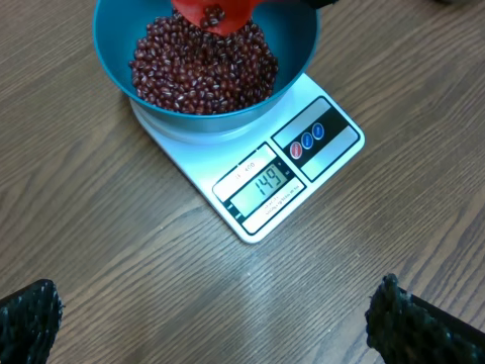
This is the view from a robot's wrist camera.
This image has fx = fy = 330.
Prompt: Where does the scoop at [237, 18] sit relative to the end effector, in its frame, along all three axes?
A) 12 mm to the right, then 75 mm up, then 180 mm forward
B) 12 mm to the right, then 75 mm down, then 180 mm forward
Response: A

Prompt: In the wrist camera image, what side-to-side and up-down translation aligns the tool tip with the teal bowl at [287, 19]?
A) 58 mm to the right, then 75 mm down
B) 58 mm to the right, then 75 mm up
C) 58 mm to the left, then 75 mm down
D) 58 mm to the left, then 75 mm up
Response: B

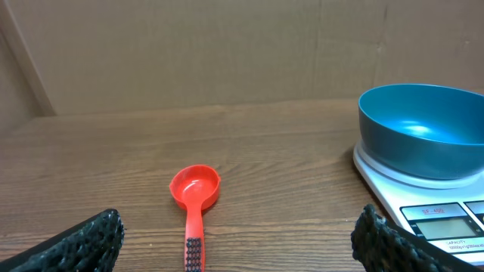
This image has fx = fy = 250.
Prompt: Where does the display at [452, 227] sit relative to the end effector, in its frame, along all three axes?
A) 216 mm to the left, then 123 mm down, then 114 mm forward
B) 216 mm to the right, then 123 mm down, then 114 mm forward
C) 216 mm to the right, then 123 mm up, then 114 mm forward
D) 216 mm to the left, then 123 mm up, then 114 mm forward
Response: B

